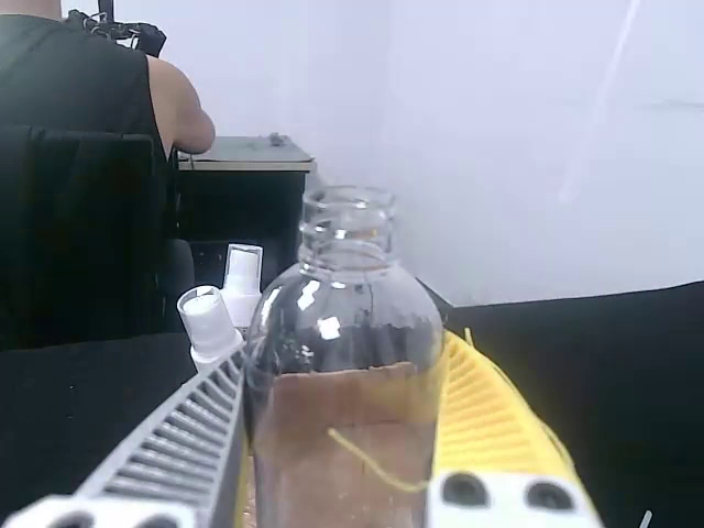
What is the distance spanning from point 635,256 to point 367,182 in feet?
3.453

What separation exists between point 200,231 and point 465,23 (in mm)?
1035

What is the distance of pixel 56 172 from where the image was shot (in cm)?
47.8

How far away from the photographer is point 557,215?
941 mm

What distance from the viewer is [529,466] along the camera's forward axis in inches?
3.30

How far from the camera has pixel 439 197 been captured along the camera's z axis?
134.8 centimetres

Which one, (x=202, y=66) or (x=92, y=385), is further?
(x=202, y=66)

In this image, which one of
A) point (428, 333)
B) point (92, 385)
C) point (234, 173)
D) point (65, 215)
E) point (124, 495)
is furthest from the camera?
point (234, 173)

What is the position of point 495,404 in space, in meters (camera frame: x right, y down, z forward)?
(0.031, 0.029, 0.100)

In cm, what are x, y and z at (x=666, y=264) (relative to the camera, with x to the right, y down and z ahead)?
(48.0, 1.0, 73.4)

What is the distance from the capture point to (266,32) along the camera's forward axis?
5.462 feet

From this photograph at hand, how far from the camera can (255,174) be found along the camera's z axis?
1.631m

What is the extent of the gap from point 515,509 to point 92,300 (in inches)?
22.47

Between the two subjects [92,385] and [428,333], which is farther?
[92,385]

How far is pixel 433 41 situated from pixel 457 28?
4.24 inches

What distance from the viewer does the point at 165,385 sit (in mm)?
385

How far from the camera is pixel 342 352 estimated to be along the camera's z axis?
97mm

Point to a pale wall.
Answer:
(528, 144)
